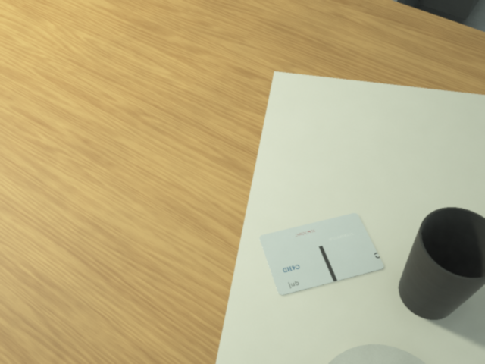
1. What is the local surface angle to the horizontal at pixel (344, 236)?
about 0 degrees
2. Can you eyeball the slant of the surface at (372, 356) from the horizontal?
about 0 degrees
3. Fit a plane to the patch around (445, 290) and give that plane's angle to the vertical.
about 4 degrees
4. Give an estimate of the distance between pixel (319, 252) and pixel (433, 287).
about 10cm
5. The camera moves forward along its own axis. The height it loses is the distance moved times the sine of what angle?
about 52 degrees
